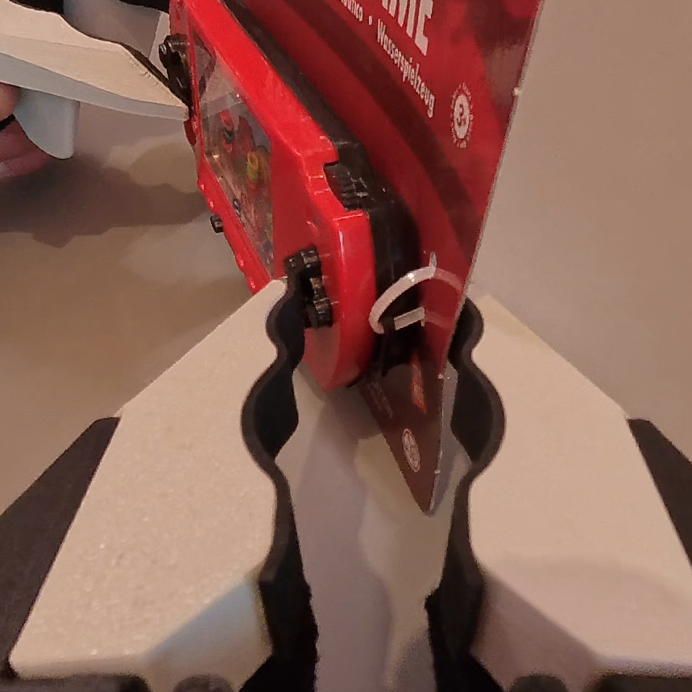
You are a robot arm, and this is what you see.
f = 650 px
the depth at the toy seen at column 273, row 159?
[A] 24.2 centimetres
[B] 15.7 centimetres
B
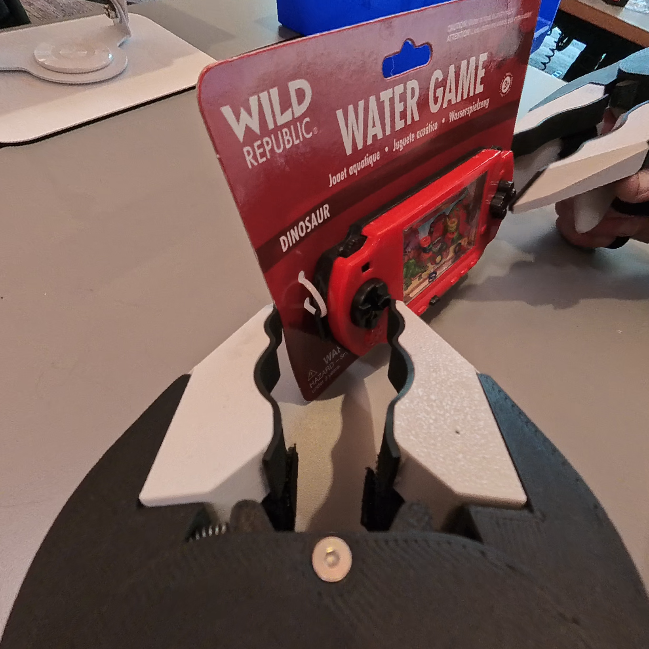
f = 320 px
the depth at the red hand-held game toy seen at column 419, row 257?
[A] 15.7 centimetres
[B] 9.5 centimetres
A
